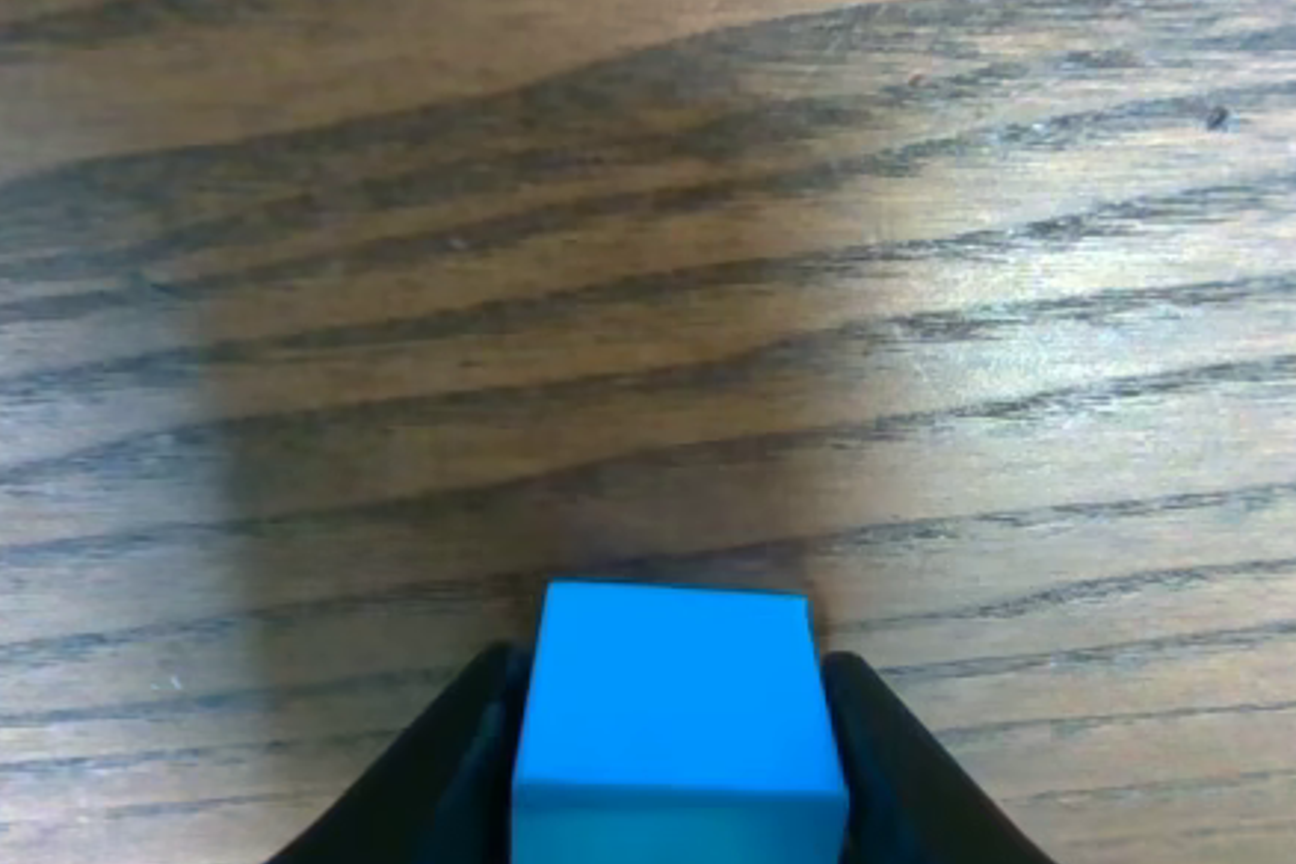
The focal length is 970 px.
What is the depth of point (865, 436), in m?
0.089
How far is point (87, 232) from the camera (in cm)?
8.1
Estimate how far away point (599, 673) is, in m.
0.084
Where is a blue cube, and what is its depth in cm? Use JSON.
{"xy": [682, 794], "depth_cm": 7.3}
